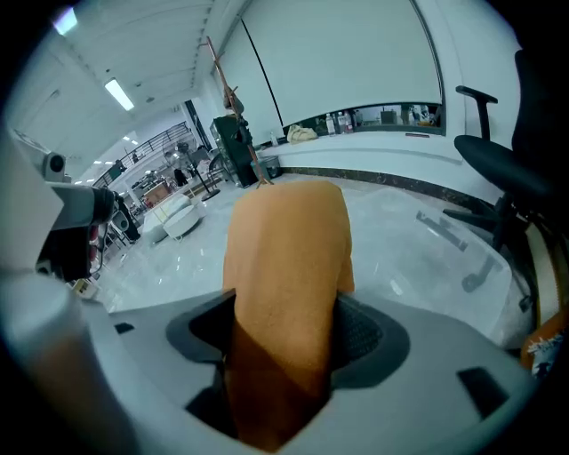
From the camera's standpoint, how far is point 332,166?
116.3 cm

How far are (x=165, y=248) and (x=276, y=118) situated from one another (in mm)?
2118

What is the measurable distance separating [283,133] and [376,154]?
4.292 ft

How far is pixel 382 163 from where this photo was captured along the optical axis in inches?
30.92

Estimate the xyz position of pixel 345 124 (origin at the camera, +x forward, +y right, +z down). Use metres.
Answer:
(0.970, 0.568, -0.917)

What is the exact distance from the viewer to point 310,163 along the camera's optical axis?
1367mm

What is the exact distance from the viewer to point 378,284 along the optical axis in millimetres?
406

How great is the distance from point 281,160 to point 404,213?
156.6 cm

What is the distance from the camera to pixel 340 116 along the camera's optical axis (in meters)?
0.936

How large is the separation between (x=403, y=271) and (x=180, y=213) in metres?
1.978

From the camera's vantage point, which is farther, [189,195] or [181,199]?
[189,195]

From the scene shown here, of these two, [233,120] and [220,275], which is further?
[233,120]

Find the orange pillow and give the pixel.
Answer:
(290, 259)

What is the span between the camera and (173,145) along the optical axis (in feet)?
17.552

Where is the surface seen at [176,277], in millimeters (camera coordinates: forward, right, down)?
(776, -748, 361)

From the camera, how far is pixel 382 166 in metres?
0.799

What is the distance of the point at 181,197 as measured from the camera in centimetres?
175.3

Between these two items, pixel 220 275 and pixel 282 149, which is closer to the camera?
pixel 220 275
